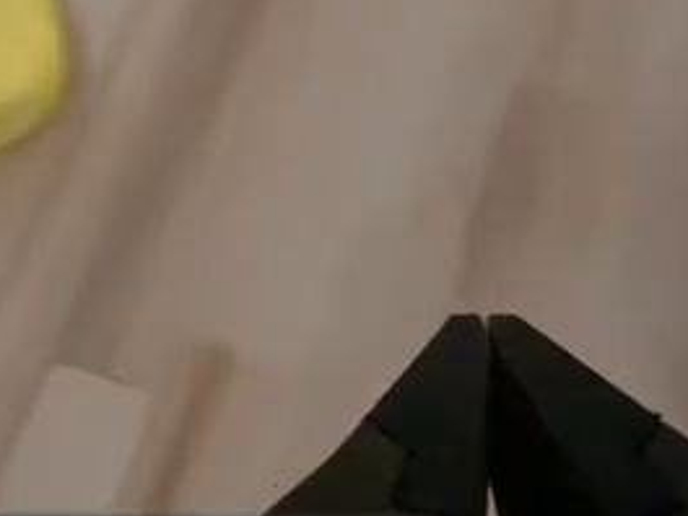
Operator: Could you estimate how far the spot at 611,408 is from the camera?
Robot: 0.076m
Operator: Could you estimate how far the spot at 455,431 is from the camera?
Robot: 0.073m
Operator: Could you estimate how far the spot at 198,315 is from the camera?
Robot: 0.327m
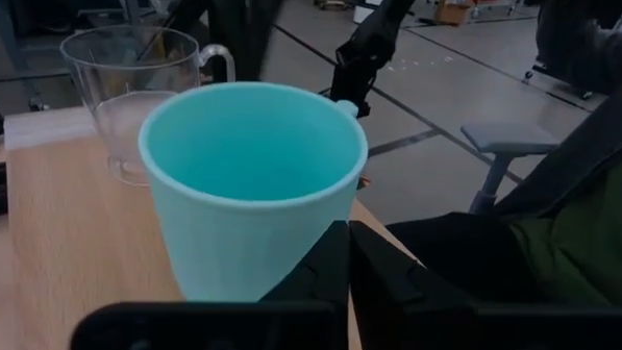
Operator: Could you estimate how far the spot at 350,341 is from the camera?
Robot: 0.171m
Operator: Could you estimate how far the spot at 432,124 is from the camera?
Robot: 2.475m
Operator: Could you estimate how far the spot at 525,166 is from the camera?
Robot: 2.003m
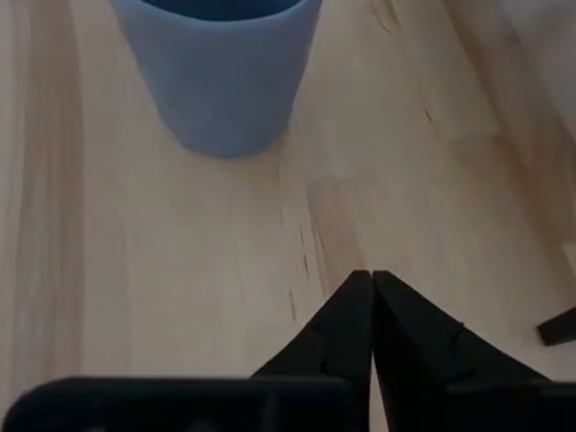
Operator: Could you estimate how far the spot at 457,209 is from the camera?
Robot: 0.246m
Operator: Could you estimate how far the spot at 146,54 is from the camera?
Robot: 0.187m
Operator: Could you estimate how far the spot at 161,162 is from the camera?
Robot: 0.242m
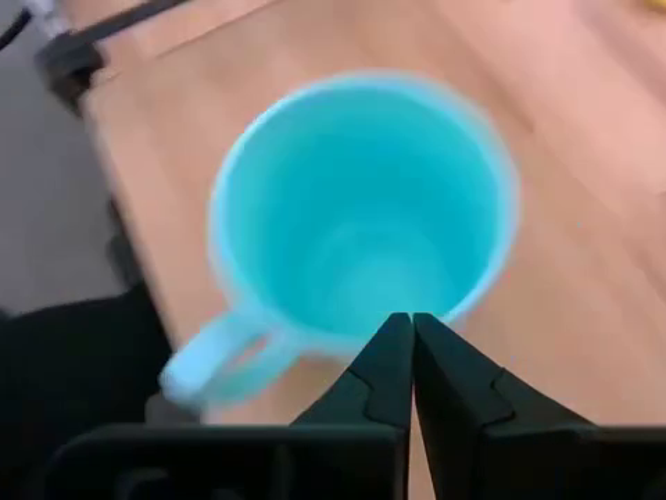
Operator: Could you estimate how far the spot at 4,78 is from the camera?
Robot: 1.680m
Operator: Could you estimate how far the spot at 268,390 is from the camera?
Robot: 0.205m
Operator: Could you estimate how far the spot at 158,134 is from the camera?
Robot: 0.258m
